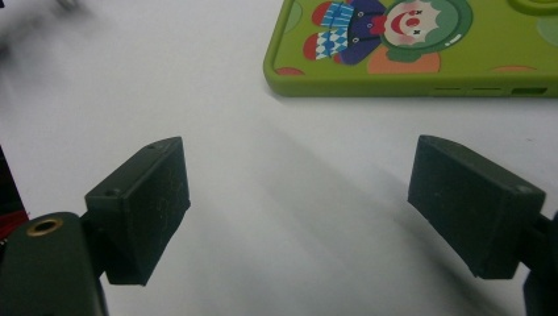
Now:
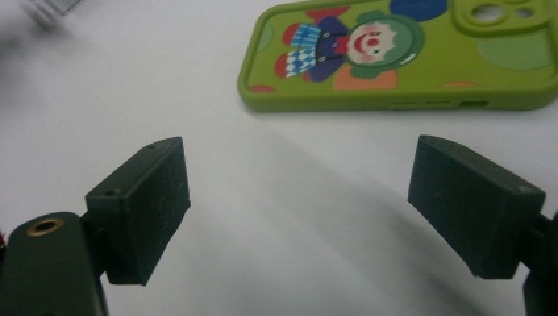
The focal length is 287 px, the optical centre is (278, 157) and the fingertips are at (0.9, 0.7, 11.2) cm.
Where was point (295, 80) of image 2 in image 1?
[325, 63]
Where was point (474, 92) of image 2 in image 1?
[529, 78]
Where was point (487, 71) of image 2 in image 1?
[547, 54]
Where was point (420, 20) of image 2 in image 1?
out of view
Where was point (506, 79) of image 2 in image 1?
out of view
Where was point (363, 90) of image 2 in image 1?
[401, 74]
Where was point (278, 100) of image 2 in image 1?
[307, 84]
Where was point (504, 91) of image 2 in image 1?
out of view
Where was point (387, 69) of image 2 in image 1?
[429, 51]
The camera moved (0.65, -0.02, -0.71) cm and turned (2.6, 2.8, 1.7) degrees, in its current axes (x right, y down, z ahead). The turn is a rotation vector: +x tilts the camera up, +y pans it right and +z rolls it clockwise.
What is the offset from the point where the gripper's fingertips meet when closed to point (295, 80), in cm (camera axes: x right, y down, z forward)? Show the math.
Same point in image 1: (325, 63)
Lens distortion: small
Without the rotation = (325, 63) rotated by (-2.6, -2.8, -1.7) degrees = (308, 77)
Disparity in x = 308 - 295 = 13 px
Pixels from centre = 308 - 278 = 30 px
Depth = (focal length * move right - pixels from centre * move ahead) / disparity = (287 * 0.65 - 30 * (-0.71)) / 13 = (186.55 - (-21.3)) / 13 = 207.85 / 13 = 16.0 cm
Right of the camera = (x - centre x) * depth / focal length = (295 - 278) * 16.0 / 287 = 0.9 cm
Down from the camera = (y - centre y) * depth / focal length = (80 - 157) * 16.0 / 287 = -4.3 cm
From the fingertips = (right, down, depth) - fingertips = (0.9, -4.3, 16.0) - (0.9, 0.7, 11.2) = (0.0, -5.0, 4.8) cm
Between the fingers? no
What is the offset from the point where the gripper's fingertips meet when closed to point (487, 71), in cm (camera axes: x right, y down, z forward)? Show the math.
Same point in image 1: (547, 54)
Lens distortion: small
Without the rotation = (547, 54) rotated by (-2.6, -2.8, -1.7) degrees = (515, 65)
Disparity in x = 515 - 487 = 28 px
Pixels from centre = 515 - 278 = 237 px
Depth = (focal length * move right - pixels from centre * move ahead) / disparity = (287 * 0.65 - 237 * (-0.71)) / 28 = (186.55 - (-168.27)) / 28 = 354.82 / 28 = 12.7 cm
Right of the camera ~ 9.4 cm
Down from the camera ~ -3.8 cm
From the fingertips = (right, down, depth) - fingertips = (9.4, -3.8, 12.7) - (0.9, 0.7, 11.2) = (8.5, -4.5, 1.5) cm
Between the fingers? no
